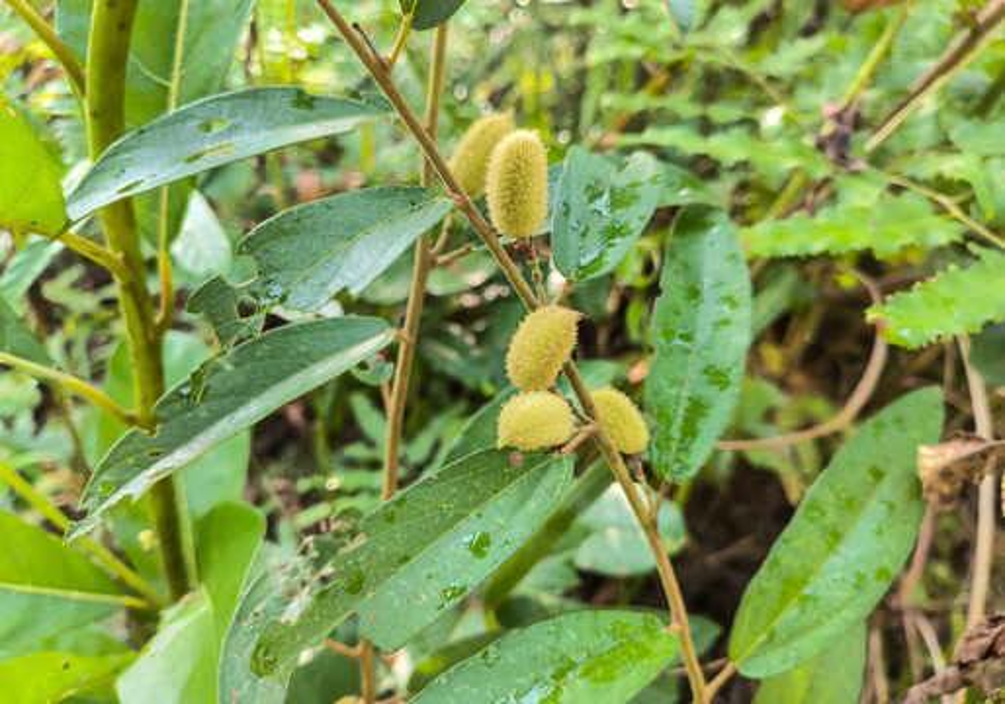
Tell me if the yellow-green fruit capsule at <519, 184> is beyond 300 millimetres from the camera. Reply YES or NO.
NO
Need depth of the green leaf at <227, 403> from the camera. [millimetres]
Its depth is about 167 millimetres.
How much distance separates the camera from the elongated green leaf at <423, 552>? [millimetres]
162 millimetres from the camera.
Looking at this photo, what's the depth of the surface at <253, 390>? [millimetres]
Its depth is about 169 millimetres.
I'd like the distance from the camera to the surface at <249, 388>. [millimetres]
Somewhere near 169 millimetres.
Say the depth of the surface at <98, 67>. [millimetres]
Somewhere near 172 millimetres.
